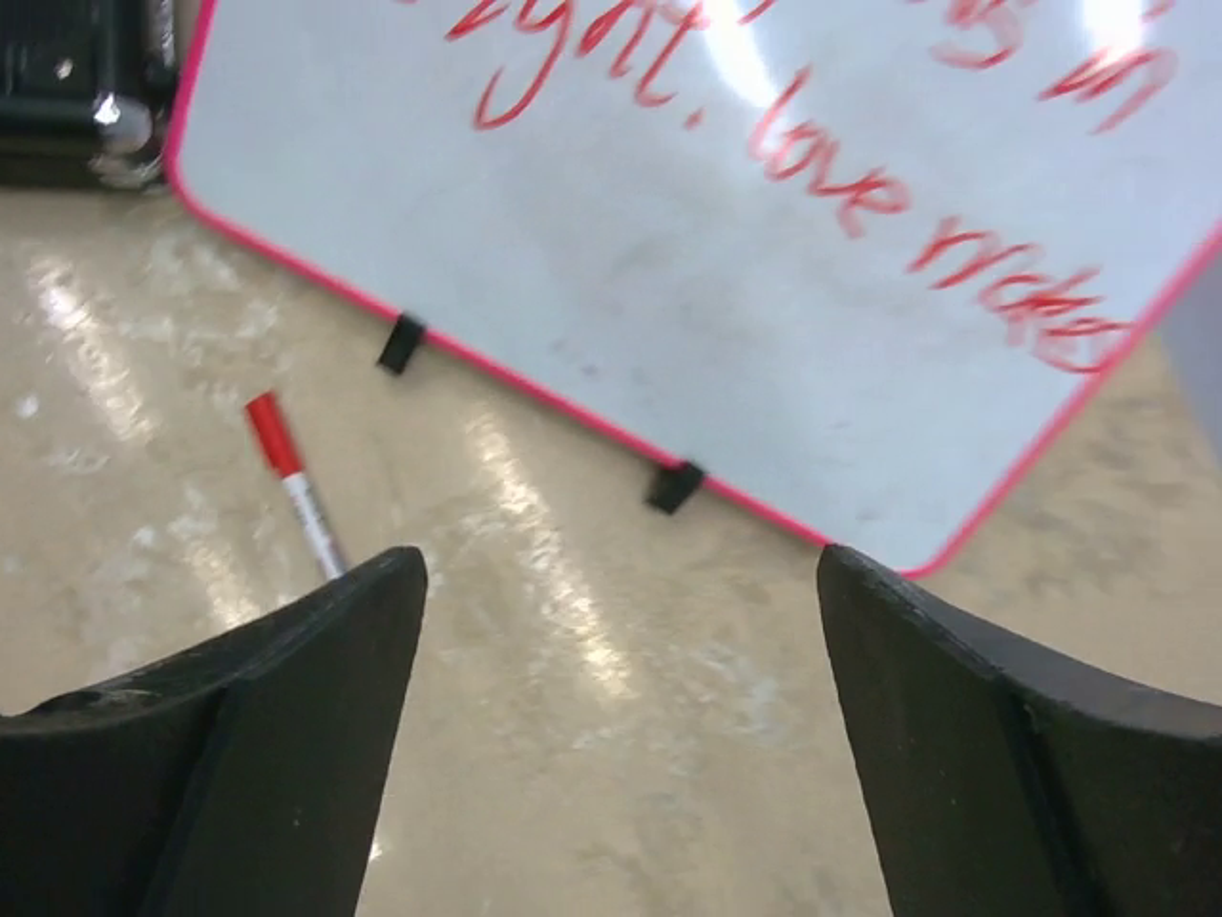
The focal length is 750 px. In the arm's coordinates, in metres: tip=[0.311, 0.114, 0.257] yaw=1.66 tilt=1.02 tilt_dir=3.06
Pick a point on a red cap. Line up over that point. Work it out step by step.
Red cap: pixel (264, 415)
Where the gripper would land: (497, 562)
Error right in the image ≈ -0.112 m
Error up in the image ≈ 0.068 m
Image right, in the arm's axes = (cos(yaw), sin(yaw)) = (cos(1.66), sin(1.66)) = (-0.089, 0.996)
Image up, in the arm's axes = (-sin(yaw), cos(yaw)) = (-0.996, -0.089)
Move = error right × image right + error up × image up = -0.112 × (-0.089, 0.996) + 0.068 × (-0.996, -0.089) = (-0.058, -0.118) m
New position = tip + move = (0.311, 0.114) + (-0.058, -0.118) = (0.253, -0.004) m
Length of the move = √((-0.058)² + (-0.118)²) = 0.131 m
Already lined up (within 0.02 m)? 0.131 ≥ 0.02, so no
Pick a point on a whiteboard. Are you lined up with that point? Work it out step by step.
Whiteboard: pixel (825, 253)
Where the gripper would land: (497, 562)
Error right in the image ≈ 0.128 m
Error up in the image ≈ 0.134 m
Image right, in the arm's axes = (cos(yaw), sin(yaw)) = (cos(1.66), sin(1.66)) = (-0.089, 0.996)
Image up, in the arm's axes = (-sin(yaw), cos(yaw)) = (-0.996, -0.089)
Move = error right × image right + error up × image up = 0.128 × (-0.089, 0.996) + 0.134 × (-0.996, -0.089) = (-0.145, 0.116) m
New position = tip + move = (0.311, 0.114) + (-0.145, 0.116) = (0.166, 0.230) m
Length of the move = √((-0.145)² + 0.116²) = 0.186 m
Lined up (within 0.02 m)? 0.186 ≥ 0.02, so no
